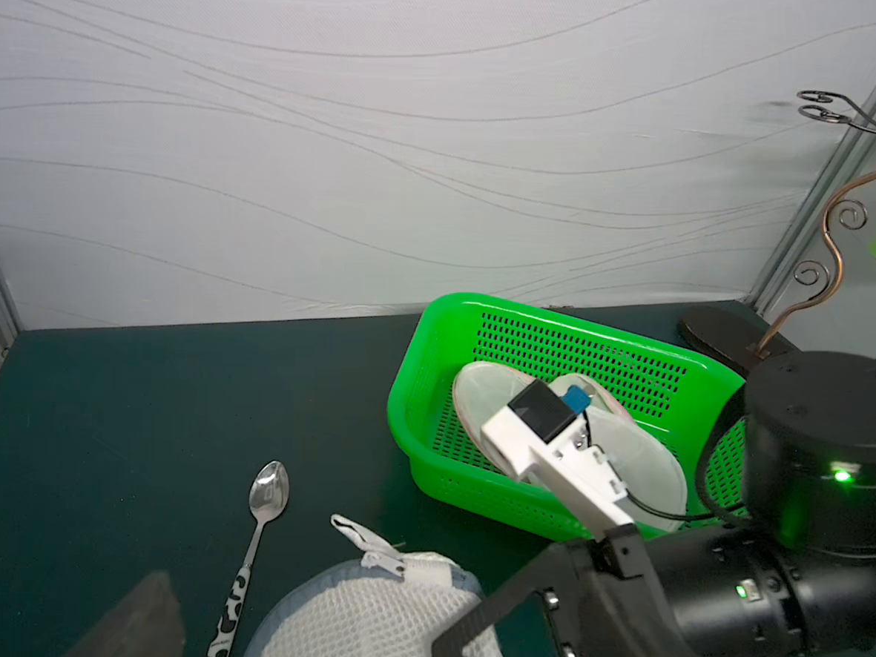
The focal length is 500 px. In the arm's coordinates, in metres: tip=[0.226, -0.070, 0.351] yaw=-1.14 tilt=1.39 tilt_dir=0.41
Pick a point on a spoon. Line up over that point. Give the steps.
Spoon: at (266, 500)
Spot straight below the gripper: below the image
Offset right in the image ≈ -0.078 m
Offset up in the image ≈ 0.236 m
Image right, in the arm's axes = (cos(yaw), sin(yaw)) = (cos(-1.14), sin(-1.14)) = (0.418, -0.909)
Image up, in the arm's axes = (-sin(yaw), cos(yaw)) = (0.909, 0.418)
Move = offset right × image right + offset up × image up = -0.078 × (0.418, -0.909) + 0.236 × (0.909, 0.418) = (0.182, 0.170) m
Goal = tip + move = (0.226, -0.070) + (0.182, 0.170) = (0.408, 0.100) m
Length of the move = √(0.182² + 0.170²) = 0.249 m
Lined up to begin with (within 0.02 m)? 0.249 ≥ 0.02, so no
